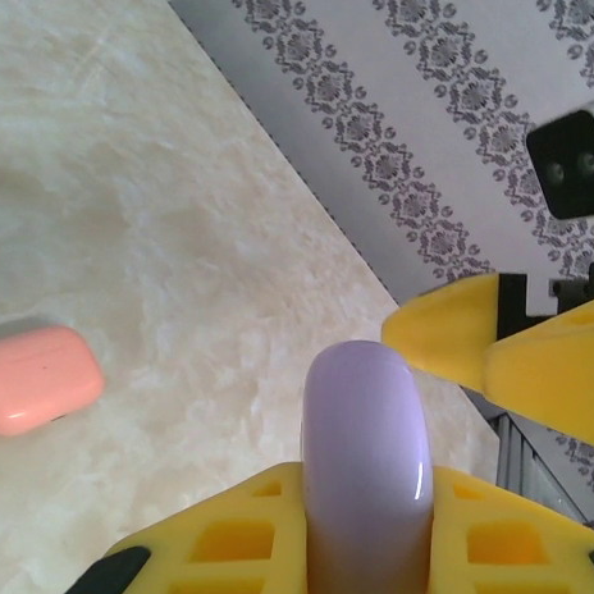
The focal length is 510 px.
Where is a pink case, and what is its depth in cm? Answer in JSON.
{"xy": [30, 378], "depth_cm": 22.8}
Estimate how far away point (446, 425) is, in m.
0.56
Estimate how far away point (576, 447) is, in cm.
70.3
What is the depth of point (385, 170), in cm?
63.3
